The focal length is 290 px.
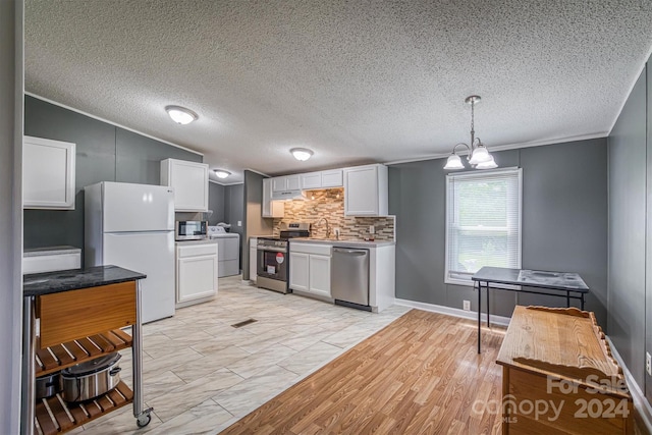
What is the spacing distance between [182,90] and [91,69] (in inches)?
29.7

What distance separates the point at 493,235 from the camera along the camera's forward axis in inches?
145

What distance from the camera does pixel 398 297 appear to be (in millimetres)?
4480

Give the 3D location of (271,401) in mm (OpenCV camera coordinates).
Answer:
(-393, 1330, 2080)

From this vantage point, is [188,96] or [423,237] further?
[423,237]

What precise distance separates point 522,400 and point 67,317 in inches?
92.8

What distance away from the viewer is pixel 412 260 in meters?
4.34

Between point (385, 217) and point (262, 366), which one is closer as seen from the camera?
point (262, 366)

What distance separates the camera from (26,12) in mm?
1903

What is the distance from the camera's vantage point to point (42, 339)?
4.81 ft

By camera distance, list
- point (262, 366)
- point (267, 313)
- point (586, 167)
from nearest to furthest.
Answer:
point (262, 366) → point (586, 167) → point (267, 313)

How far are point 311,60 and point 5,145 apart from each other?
5.71 feet

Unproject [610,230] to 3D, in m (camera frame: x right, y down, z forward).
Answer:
(2.87, 0.13, 2.91)

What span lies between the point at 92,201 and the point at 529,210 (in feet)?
17.0

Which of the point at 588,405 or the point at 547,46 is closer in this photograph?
the point at 588,405

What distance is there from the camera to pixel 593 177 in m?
3.08

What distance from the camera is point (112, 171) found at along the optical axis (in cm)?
388

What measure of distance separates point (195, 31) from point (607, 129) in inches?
152

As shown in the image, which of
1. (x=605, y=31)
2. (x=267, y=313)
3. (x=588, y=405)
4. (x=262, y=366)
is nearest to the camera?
(x=588, y=405)

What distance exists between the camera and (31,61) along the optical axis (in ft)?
8.25

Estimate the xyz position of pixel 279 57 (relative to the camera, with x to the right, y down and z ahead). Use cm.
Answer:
(-34, -117, 211)

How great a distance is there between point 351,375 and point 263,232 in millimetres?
4185

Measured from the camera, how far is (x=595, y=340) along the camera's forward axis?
1.62 m
